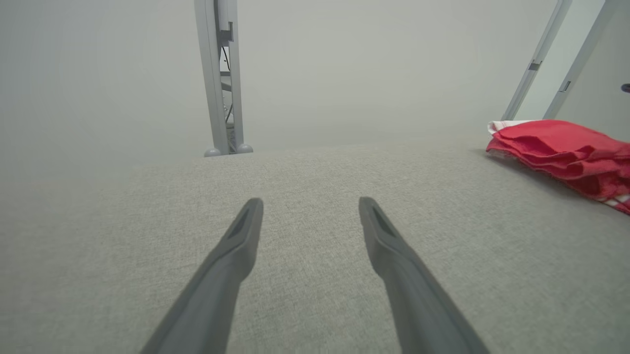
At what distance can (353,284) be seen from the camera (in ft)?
0.48

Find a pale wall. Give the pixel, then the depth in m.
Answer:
(369, 59), 0.610 m

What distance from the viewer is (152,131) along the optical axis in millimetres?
507

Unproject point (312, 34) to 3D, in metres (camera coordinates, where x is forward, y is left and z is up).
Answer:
(0.535, 0.006, 0.346)

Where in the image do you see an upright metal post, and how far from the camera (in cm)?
[215, 75], 50.6 cm

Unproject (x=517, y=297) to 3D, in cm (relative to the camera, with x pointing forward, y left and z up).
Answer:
(14.8, -12.8, -7.0)

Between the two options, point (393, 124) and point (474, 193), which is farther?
point (393, 124)

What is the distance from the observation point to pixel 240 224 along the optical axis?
0.09m

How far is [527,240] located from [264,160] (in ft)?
0.89

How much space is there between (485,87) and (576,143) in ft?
2.14

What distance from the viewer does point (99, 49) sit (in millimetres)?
405

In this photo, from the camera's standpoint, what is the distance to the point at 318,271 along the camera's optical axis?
0.502 feet

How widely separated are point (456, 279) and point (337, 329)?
88 mm

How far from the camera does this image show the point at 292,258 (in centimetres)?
16.0

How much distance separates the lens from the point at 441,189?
253mm

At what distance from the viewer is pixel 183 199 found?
208mm

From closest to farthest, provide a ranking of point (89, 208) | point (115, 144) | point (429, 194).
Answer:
point (89, 208) → point (429, 194) → point (115, 144)

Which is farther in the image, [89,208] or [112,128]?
[112,128]

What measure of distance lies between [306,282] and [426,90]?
757 millimetres
